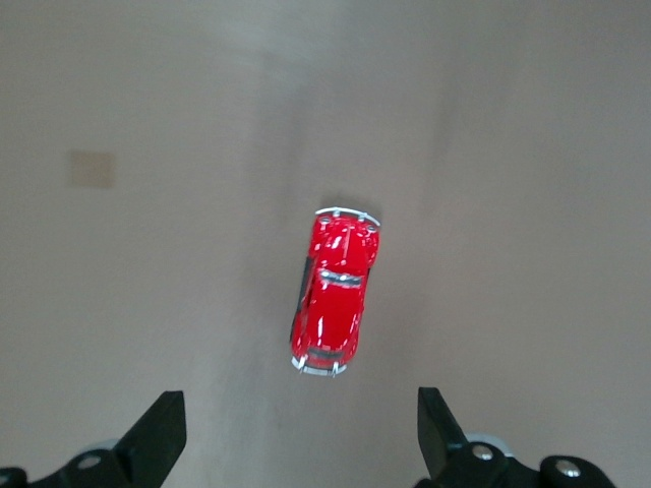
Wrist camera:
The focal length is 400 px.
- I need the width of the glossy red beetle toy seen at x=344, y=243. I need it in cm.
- about 4.2 cm
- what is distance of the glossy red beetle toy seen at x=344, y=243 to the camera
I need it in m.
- about 0.247 m
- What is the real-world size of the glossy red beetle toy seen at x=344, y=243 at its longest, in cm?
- about 11.8 cm
